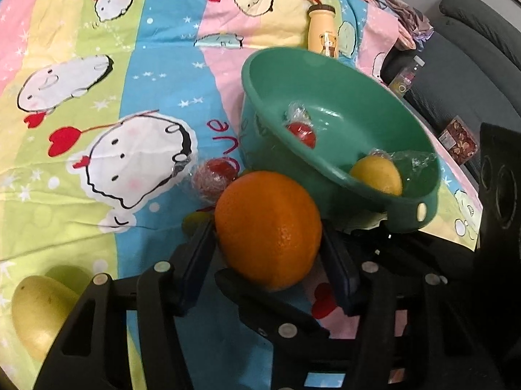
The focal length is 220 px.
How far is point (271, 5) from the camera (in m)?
0.377
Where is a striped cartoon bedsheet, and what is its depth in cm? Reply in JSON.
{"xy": [124, 76], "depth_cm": 22.9}
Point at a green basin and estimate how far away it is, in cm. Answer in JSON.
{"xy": [341, 181], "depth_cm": 11.3}
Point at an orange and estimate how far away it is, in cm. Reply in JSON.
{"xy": [268, 228], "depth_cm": 9.2}
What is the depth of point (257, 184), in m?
0.105
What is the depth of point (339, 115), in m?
0.279
